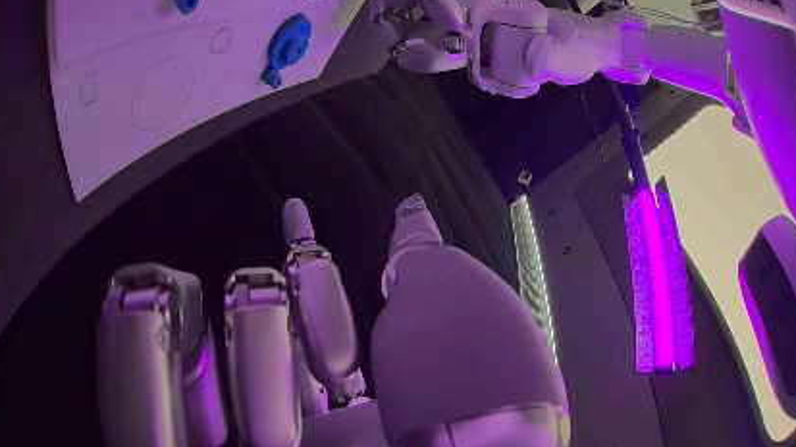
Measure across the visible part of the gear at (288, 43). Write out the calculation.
Real size ≈ 5.6 cm
Endpoints: (276, 68), (302, 16)
Apparent size = √((302 - 276)² + (68 - 16)²) = 58 px
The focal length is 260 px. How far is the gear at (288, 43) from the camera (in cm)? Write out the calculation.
Distance = focal length · real size / apparent size = 260 · 5.6 / 58 = 25.1 cm
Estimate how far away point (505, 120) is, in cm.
244.4
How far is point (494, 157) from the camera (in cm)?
261.9
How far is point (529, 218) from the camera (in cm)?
234.2
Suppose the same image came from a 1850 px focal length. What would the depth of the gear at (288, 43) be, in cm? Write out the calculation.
Distance = focal length · real size / apparent size = 1850 · 5.6 / 58 = 178.6 cm
